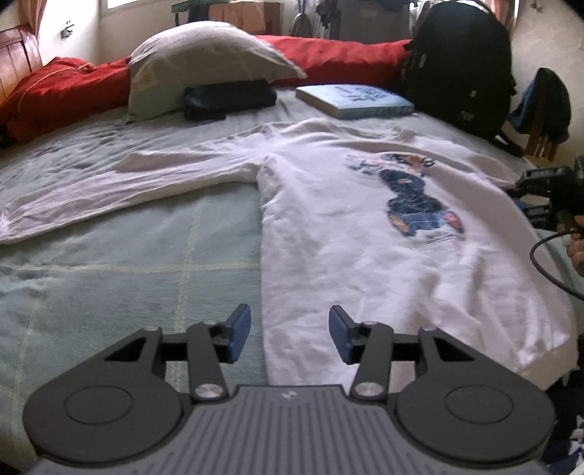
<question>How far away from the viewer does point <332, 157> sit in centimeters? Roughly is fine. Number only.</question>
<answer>37</answer>
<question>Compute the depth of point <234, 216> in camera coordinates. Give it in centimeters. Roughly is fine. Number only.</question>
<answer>27</answer>
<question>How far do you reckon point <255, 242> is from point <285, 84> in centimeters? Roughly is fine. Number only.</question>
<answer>63</answer>
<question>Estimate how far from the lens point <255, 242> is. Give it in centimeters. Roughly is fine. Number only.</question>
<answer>25</answer>
